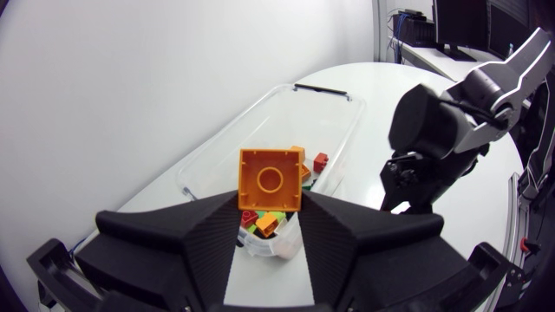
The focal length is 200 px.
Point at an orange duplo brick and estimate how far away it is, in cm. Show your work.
Pixel: (270, 167)
Endpoints: (238, 179), (300, 181)
Size in pixels = sqrt((300 - 238)^2 + (181 - 179)^2) = 62 px
Real size ≈ 3.2 cm
Depth = focal length * real size / size in pixels = 200 * 3.2 / 62 = 10.3 cm
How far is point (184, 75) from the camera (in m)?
0.490
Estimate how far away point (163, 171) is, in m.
0.552
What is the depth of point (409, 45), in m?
0.957
